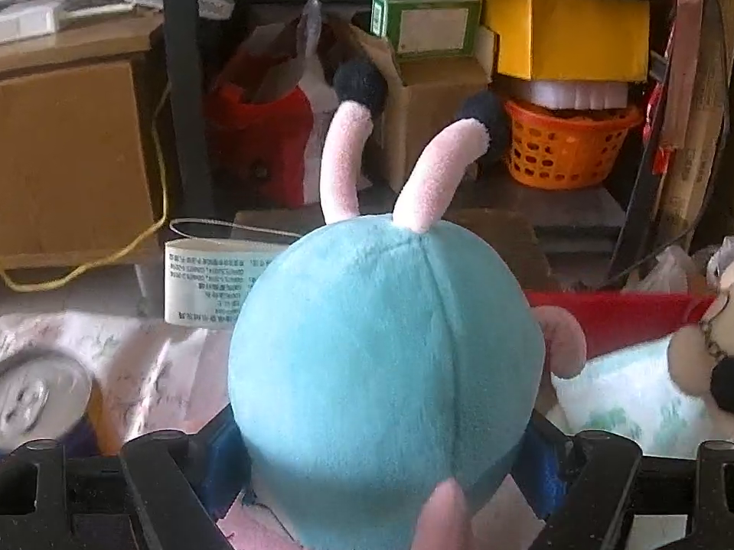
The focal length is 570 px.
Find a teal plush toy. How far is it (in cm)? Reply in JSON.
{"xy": [387, 352], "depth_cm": 9.6}
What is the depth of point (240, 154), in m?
0.66
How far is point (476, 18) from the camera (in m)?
0.68
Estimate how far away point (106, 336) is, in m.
0.35
